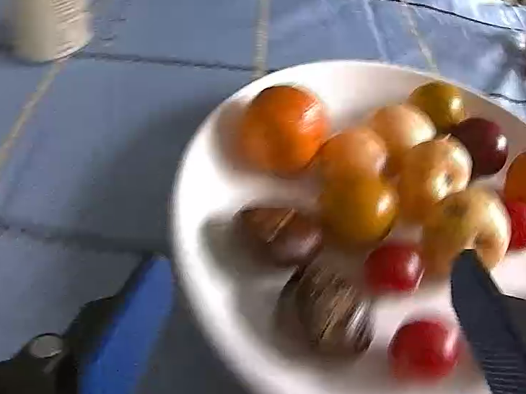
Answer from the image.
Q1. Tell me how wide the orange fruit at (283,128) is. Tell me briefly.
A1. About 43 millimetres.

Q2. Estimate the dark brown fruit at (283,236)'s real width, not how big it looks in the image. Tell me briefly.
A2. My estimate is 34 millimetres.

Q3. If you measured from the camera, would the dark brown fruit at (283,236) or the orange fruit at (283,128) be closer? Tell me briefly.
A3. The dark brown fruit is nearer the lens.

Q4. How far does the camera sit from the dark red fruit at (480,135)? Tell me briefly.
A4. That's 263 millimetres.

